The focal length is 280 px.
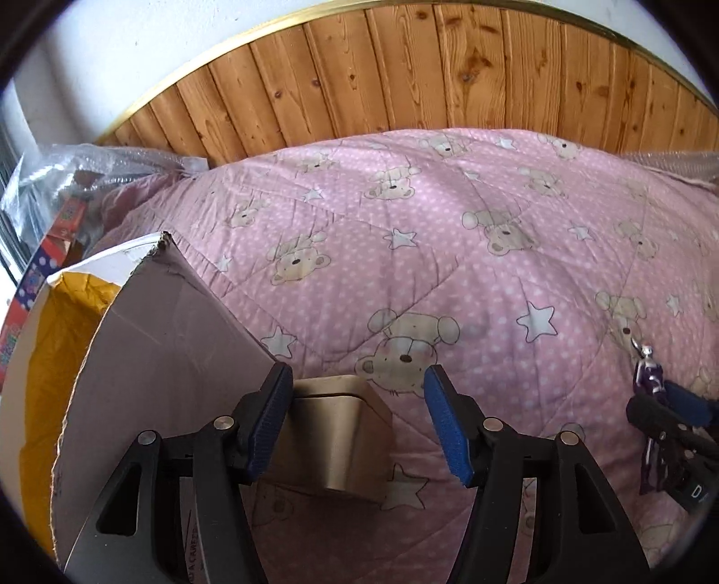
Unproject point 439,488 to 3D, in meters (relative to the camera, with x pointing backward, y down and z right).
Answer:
(-0.114, 0.099, 0.043)

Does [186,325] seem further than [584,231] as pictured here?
No

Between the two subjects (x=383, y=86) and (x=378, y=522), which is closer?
(x=378, y=522)

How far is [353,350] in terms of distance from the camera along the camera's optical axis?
6.89 inches

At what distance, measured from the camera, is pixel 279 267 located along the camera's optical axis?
23.6cm

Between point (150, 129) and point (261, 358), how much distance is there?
0.620 metres

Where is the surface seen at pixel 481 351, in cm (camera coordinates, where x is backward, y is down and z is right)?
(-15.4, 3.2, 7.6)

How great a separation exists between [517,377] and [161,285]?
0.180 m

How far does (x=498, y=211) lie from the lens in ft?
0.714

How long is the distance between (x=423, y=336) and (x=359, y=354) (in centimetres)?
4.1

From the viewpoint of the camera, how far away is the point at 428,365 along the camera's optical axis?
0.158 meters

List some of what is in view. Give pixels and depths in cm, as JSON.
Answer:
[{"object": "small gold box", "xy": [337, 440], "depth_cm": 10.0}, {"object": "wooden panel wall", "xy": [405, 77], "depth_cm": 29.5}, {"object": "cardboard box", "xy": [148, 360], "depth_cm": 7.1}]

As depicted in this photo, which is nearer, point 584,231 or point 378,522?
point 378,522

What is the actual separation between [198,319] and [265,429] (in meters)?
0.051

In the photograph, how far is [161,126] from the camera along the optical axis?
15.43 inches

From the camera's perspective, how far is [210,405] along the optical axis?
95 millimetres

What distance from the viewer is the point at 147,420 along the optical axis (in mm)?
65

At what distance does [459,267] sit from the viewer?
0.632ft
